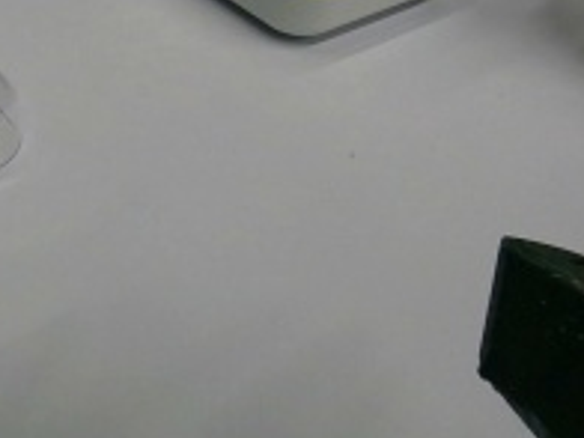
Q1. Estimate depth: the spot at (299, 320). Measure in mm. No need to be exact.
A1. 210

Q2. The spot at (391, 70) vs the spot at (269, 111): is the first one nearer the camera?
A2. no

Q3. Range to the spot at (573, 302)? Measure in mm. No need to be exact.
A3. 87

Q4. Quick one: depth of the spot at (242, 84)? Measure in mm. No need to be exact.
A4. 292

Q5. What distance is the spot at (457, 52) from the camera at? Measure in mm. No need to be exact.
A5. 351

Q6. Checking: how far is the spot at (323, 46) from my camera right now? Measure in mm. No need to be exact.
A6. 330

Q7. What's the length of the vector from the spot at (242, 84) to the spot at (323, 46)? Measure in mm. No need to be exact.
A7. 59

